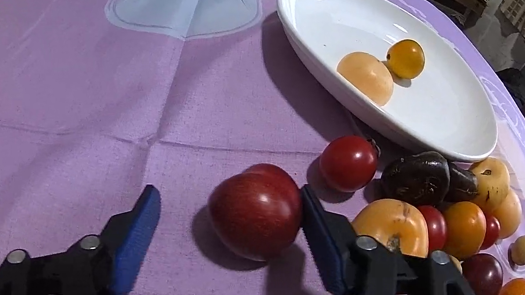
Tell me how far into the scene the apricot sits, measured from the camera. ~16.4 cm
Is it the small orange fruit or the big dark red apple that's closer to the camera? the big dark red apple
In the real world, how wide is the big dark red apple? ~3.7 cm
